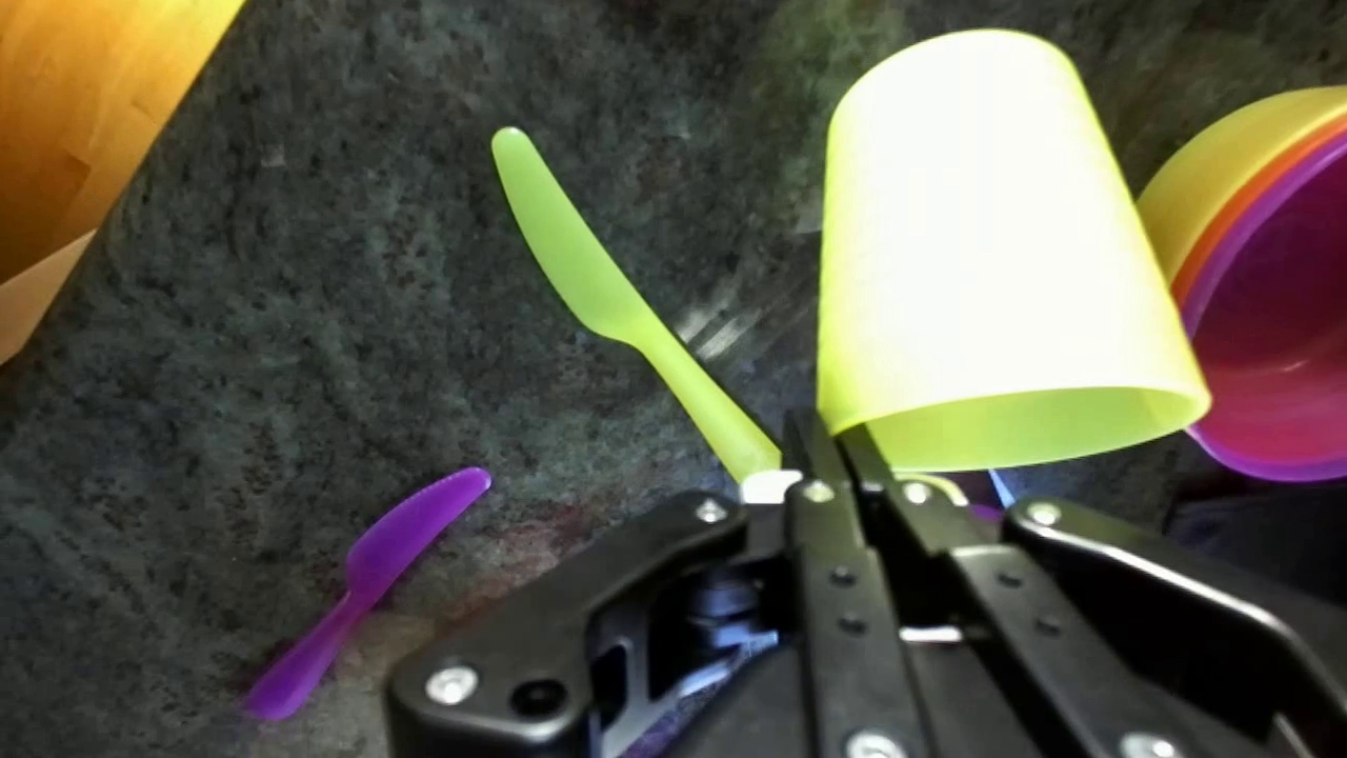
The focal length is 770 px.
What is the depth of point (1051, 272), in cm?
13.4
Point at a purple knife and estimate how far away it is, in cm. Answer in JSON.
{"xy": [367, 590], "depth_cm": 32.2}
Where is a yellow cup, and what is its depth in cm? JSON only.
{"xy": [979, 243], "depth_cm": 13.9}
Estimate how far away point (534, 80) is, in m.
0.224
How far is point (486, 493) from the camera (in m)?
0.301
